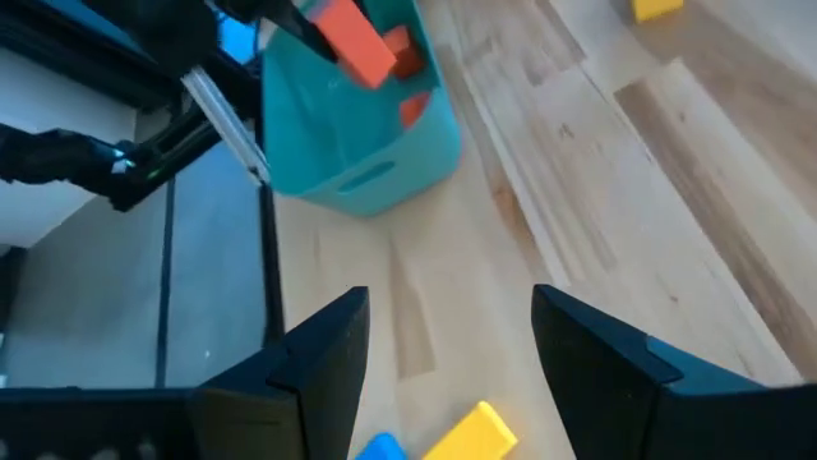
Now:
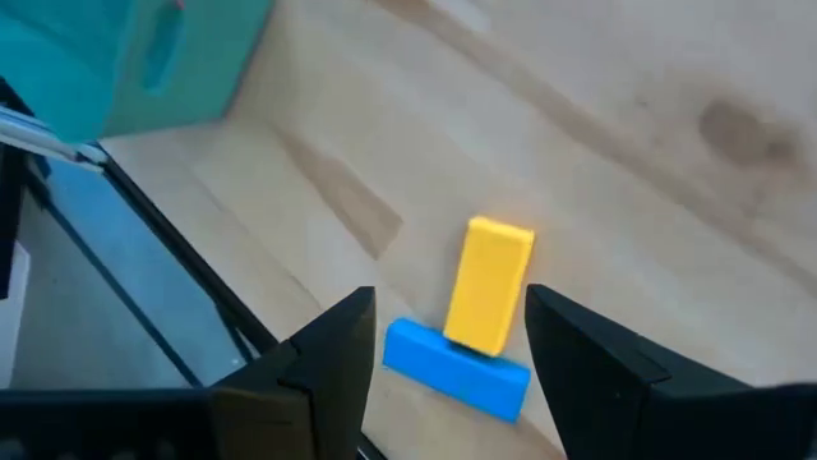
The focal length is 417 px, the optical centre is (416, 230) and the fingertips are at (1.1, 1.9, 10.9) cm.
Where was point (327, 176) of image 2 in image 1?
[404, 301]
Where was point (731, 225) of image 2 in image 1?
out of view
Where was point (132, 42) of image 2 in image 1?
[353, 171]
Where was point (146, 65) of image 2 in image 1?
[350, 182]
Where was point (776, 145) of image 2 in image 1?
out of view
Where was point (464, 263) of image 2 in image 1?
[460, 426]
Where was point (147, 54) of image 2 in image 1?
[352, 179]
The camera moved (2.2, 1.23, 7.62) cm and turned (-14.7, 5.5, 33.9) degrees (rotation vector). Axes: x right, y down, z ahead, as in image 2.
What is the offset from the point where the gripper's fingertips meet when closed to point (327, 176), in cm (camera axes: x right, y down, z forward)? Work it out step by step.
In image 1: (404, 301)
Lens distortion: small
With the camera's turn undone = (404, 301) rotated by (14.7, -5.5, -33.9) degrees = (377, 206)
Parallax in x = 377 − 327 = 50 px
Pixels from centre = 377 − 416 = -39 px
Depth = (focal length × move right − pixels from centre × move ahead) ÷ parallax = (417 × 2.2 − (-39) × 7.62) ÷ 50 = (917.4 − (-297.18)) ÷ 50 = 1214.58 ÷ 50 = 24.3 cm
Right of the camera = (x − centre x) × depth ÷ focal length = (327 − 416) × 24.3 ÷ 417 = -5.2 cm
Down from the camera = (y − centre y) × depth ÷ focal length = (176 − 230) × 24.3 ÷ 417 = -3.1 cm
Offset = (right, down, depth) − fingertips = (-5.2, -3.1, 24.3) − (1.1, 1.9, 10.9) = (-6.3, -5.0, 13.4) cm
Would the fingertips close on that exact spot? no
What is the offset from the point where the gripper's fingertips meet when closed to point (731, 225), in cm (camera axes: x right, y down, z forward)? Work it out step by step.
In image 1: out of view, so can't triangulate
Depth ≈ 15.7 cm
Right of the camera = (x − centre x) × depth ÷ focal length = (731 − 416) × 15.7 ÷ 417 = 11.9 cm
Down from the camera = (y − centre y) × depth ÷ focal length = (225 − 230) × 15.7 ÷ 417 = -0.2 cm
Offset = (right, down, depth) − fingertips = (11.9, -0.2, 15.7) − (1.1, 1.9, 10.9) = (10.8, -2.1, 4.8) cm
Would the fingertips close on that exact spot? no
